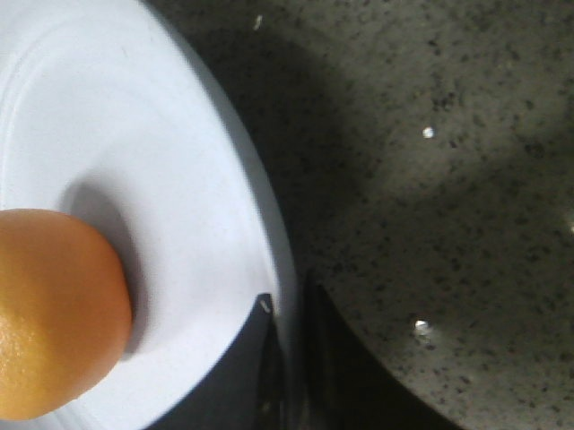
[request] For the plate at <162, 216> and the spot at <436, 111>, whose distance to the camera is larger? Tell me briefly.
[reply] The plate at <162, 216>, it's more distant.
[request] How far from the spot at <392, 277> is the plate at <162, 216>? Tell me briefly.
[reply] ~0.080 metres
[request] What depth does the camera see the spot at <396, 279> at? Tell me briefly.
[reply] Roughly 0.140 metres.
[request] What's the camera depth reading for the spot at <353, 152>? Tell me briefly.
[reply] It's 0.143 metres away.
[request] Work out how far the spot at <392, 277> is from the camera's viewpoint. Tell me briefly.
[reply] 0.140 metres.
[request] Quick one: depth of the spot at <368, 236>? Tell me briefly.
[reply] Looks like 0.143 metres.
